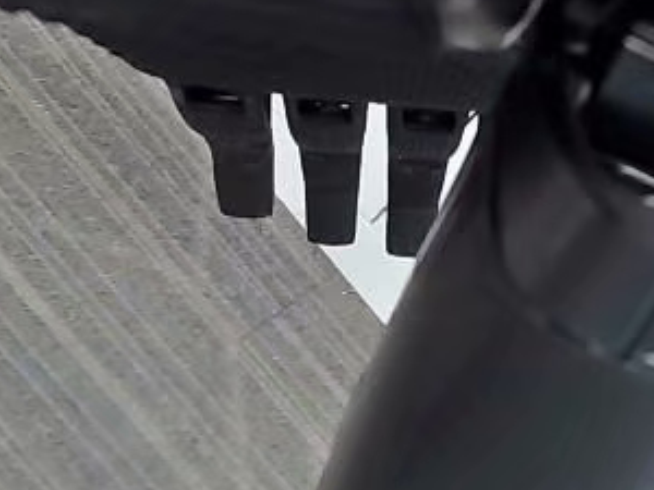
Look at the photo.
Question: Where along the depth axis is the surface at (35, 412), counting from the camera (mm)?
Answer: 600 mm

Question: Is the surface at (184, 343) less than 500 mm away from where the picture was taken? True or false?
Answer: false

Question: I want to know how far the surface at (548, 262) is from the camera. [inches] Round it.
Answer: 2 in

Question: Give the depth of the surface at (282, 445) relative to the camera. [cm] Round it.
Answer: 69 cm

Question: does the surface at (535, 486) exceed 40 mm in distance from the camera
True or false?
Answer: true

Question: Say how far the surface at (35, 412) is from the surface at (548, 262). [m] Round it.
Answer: 0.62 m

